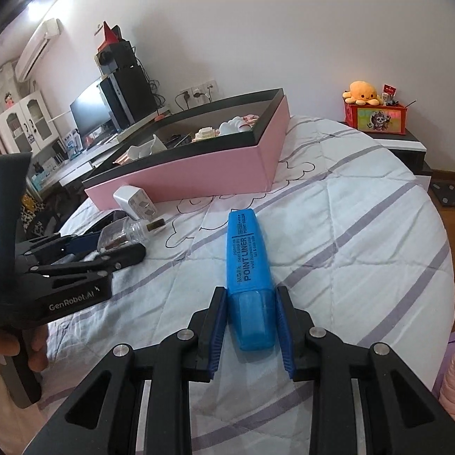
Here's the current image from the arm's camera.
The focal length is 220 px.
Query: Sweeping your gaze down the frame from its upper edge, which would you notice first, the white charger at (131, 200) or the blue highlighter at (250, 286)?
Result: the white charger
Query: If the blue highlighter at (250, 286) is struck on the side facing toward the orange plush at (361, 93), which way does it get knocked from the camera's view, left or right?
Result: left
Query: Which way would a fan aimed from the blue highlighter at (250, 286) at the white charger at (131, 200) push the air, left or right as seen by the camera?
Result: left
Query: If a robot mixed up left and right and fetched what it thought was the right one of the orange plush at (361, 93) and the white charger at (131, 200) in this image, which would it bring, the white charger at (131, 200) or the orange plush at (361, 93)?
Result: the white charger
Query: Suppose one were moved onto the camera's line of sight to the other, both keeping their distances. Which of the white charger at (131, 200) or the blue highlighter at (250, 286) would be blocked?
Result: the white charger
